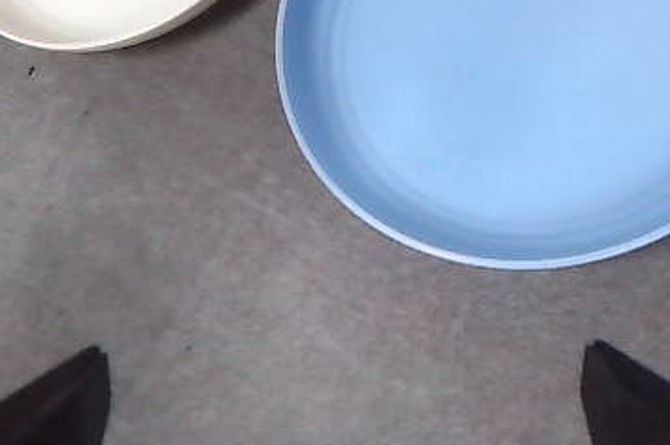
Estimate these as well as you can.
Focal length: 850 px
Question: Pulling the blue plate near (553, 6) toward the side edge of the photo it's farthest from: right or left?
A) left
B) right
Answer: A

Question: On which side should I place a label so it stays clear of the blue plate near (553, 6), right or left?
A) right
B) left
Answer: B

